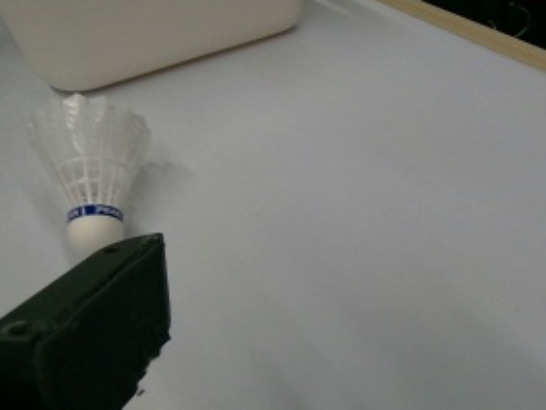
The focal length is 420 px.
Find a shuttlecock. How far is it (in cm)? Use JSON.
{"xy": [89, 133], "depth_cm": 21.5}
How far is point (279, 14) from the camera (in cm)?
38.4
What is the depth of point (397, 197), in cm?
25.2
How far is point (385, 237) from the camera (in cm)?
23.0
